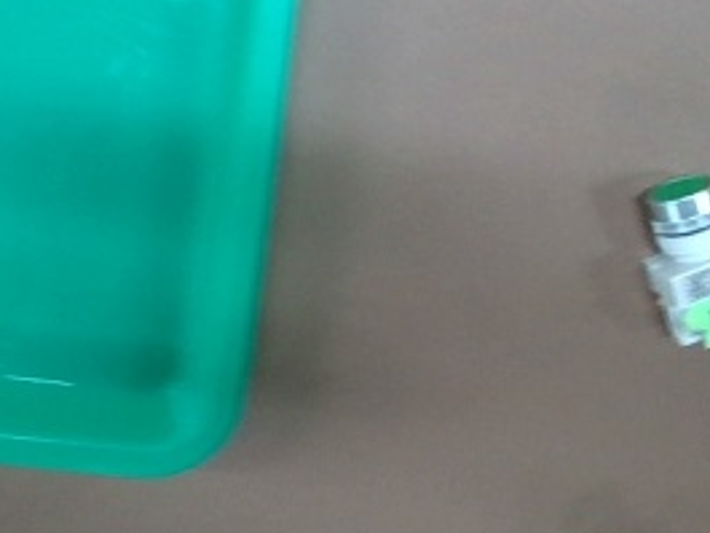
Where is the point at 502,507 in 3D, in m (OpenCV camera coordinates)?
(0.063, 0.104, 0.464)

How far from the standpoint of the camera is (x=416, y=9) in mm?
398

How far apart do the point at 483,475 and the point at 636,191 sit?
0.14 metres

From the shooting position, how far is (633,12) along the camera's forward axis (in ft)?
1.34

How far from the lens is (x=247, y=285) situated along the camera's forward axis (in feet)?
1.28

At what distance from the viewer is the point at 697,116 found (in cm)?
42.5

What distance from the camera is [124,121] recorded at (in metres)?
0.40

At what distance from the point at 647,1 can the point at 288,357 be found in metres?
0.20

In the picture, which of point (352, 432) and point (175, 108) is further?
point (352, 432)

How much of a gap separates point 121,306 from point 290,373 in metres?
0.07

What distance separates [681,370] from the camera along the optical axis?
0.46m

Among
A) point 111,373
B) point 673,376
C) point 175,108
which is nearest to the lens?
point 175,108

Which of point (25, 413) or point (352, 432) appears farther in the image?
point (352, 432)

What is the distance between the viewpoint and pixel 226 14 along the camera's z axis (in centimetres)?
38.8

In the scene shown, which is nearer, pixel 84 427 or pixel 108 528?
pixel 84 427

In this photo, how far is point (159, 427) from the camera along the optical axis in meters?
0.41

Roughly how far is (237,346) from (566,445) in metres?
0.15

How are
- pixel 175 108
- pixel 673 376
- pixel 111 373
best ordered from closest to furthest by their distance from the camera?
pixel 175 108 → pixel 111 373 → pixel 673 376

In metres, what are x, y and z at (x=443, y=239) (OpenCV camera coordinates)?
(0.035, -0.011, 0.426)

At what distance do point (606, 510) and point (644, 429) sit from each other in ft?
0.13

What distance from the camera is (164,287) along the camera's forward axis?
0.42 m

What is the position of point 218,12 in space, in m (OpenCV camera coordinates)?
(-0.052, -0.097, 0.388)

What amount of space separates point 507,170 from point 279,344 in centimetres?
11.6
